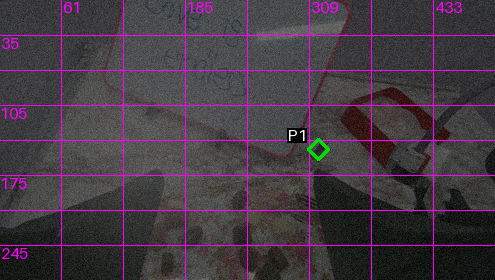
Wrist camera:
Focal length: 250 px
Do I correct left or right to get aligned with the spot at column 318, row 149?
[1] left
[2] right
[2] right
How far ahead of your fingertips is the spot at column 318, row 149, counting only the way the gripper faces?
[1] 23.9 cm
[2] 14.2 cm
[1] 23.9 cm
